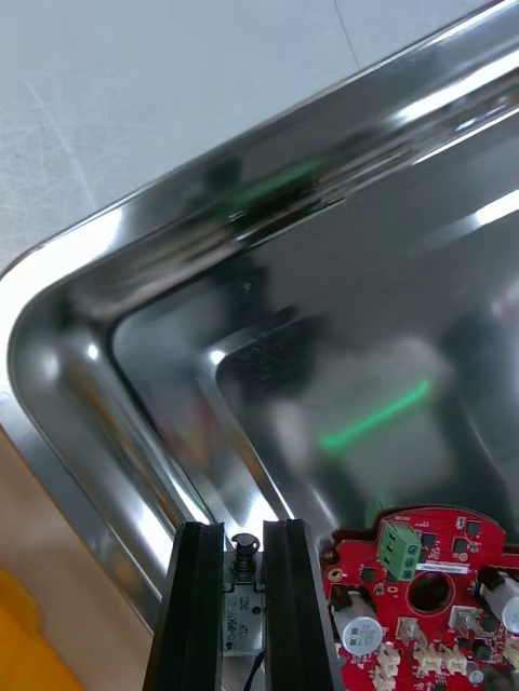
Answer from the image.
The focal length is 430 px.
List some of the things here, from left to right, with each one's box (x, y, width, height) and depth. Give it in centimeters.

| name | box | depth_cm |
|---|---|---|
| shiny metal tray | [0, 1, 519, 625] | 15.0 |
| red circuit board | [321, 506, 198, 185] | 17.1 |

